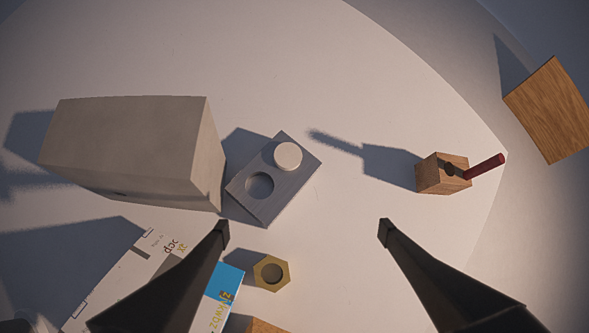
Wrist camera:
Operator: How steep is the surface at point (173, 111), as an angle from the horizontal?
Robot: Around 0 deg.
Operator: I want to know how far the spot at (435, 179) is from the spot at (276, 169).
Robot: Around 8 in.
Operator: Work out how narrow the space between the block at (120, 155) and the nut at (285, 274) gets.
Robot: Around 3 in.
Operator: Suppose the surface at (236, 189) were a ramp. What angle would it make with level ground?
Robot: Around 0 deg.
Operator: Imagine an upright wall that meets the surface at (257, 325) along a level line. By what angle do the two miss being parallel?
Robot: Around 0 deg.
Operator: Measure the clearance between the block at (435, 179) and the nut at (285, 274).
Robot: Around 8 in.
